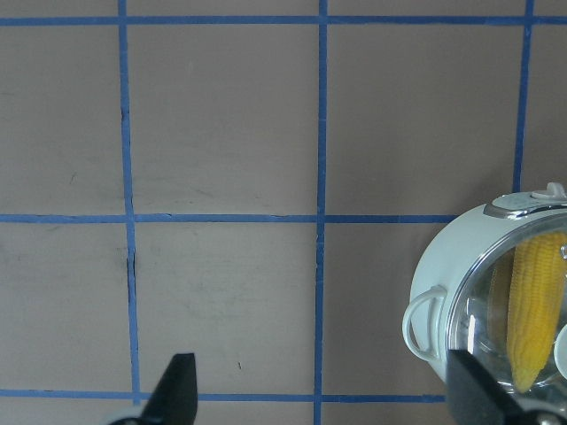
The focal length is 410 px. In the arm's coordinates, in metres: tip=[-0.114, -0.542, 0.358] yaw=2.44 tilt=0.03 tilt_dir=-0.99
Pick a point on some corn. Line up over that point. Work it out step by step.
Corn: at (540, 267)
Going straight down, the gripper lands at: (302, 231)
Error right in the picture ≈ 0.245 m
Error up in the picture ≈ -0.026 m
Picture right, in the arm's axes = (cos(yaw), sin(yaw)) = (cos(2.44), sin(2.44)) = (-0.764, 0.645)
Picture up, in the arm's axes = (-sin(yaw), cos(yaw)) = (-0.645, -0.764)
Move = error right × picture right + error up × picture up = 0.245 × (-0.764, 0.645) + (-0.026) × (-0.645, -0.764) = (-0.170, 0.178) m
Goal = tip + move = (-0.114, -0.542) + (-0.170, 0.178) = (-0.284, -0.364) m
Distance to move = √((-0.170)² + 0.178²) = 0.246 m
Lined up before moving (within 0.02 m)? 0.246 ≥ 0.02, so no
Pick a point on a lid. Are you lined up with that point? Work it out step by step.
Lid: at (508, 310)
Going straight down, the gripper lands at: (302, 231)
Error right in the picture ≈ 0.229 m
Error up in the picture ≈ -0.081 m
Picture right, in the arm's axes = (cos(yaw), sin(yaw)) = (cos(2.44), sin(2.44)) = (-0.764, 0.645)
Picture up, in the arm's axes = (-sin(yaw), cos(yaw)) = (-0.645, -0.764)
Move = error right × picture right + error up × picture up = 0.229 × (-0.764, 0.645) + (-0.081) × (-0.645, -0.764) = (-0.123, 0.210) m
Goal = tip + move = (-0.114, -0.542) + (-0.123, 0.210) = (-0.237, -0.332) m
Distance to move = √((-0.123)² + 0.210²) = 0.243 m
Lined up (within 0.02 m)? 0.243 ≥ 0.02, so no
